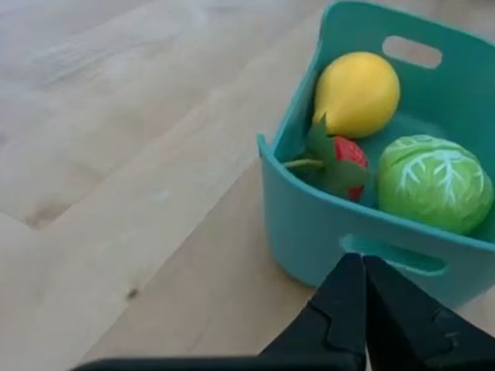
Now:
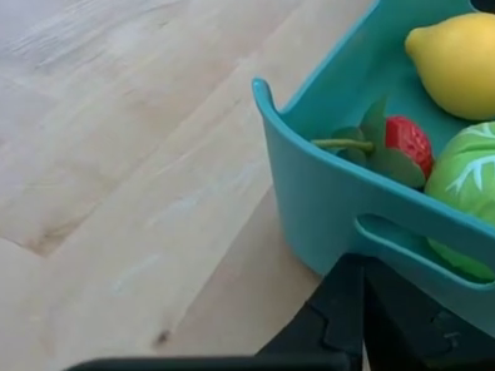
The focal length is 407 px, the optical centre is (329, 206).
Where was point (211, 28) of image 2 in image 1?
[192, 61]
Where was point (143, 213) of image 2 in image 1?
[124, 201]
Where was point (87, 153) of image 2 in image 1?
[79, 153]
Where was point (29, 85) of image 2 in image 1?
[32, 98]
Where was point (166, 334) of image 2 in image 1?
[135, 291]
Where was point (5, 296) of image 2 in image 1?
[4, 257]
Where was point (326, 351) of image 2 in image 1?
on the gripper
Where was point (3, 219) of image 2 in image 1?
[5, 200]
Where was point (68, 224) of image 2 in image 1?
[60, 206]
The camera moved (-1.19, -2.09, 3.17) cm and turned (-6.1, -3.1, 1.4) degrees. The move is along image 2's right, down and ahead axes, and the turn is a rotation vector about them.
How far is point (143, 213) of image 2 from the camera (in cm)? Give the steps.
Same point in image 1: (124, 201)
Lens distortion: small
With the camera's turn undone = (124, 201) rotated by (6.1, 3.1, -1.4) degrees = (149, 163)
Parallax in y = 163 - 213 = -50 px
Pixels from centre = 163 - 206 = -43 px
Depth = (focal length * move down - pixels from centre * move ahead) / parallax = (407 * (-2.09) - (-43) * 3.17) / (-50) = (-850.63 - (-136.31)) / (-50) = -714.32 / (-50) = 14.3 cm
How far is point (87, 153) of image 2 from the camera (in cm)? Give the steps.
Same point in image 1: (79, 153)
Lens distortion: small
With the camera's turn undone = (79, 153) rotated by (6.1, 3.1, -1.4) degrees = (102, 116)
Parallax in y = 116 - 153 = -37 px
Pixels from centre = 116 - 206 = -90 px
Depth = (focal length * move down - pixels from centre * move ahead) / parallax = (407 * (-2.09) - (-90) * 3.17) / (-37) = (-850.63 - (-285.3)) / (-37) = -565.33 / (-37) = 15.3 cm
